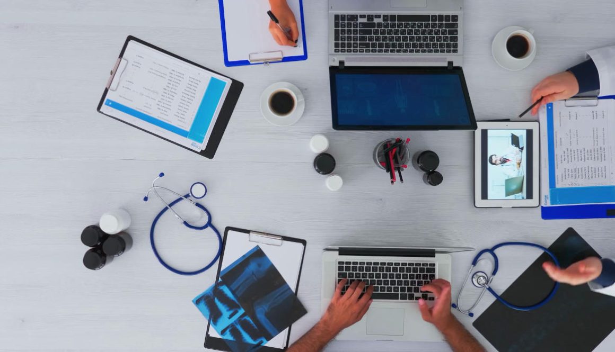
<question>Tell me the width of the digital tablet seen at (506, 164) in the real world. In feet, please.</question>
<answer>0.6</answer>
<question>Measure the straight-line distance from the digital tablet seen at (506, 164) to the second blue stethoscope seen at (487, 279). In feet, please.</question>
<answer>1.1</answer>
<question>What does the laptop keyboard seen at (396, 34) measure lengthwise? In feet, please.</question>
<answer>1.1</answer>
<question>The open laptop seen at (388, 287): how wide? In feet, please.</question>
<answer>1.0</answer>
<question>would the document with printed table seen at (170, 96) be more than 0.5 ft across
Answer yes or no.</question>
<answer>yes</answer>
<question>What is the Euclidean distance between the document with printed table seen at (170, 96) and the laptop keyboard seen at (396, 34)? In feet, please.</question>
<answer>2.1</answer>
<question>What's the overall length of the document with printed table seen at (170, 96)? In feet, please.</question>
<answer>1.1</answer>
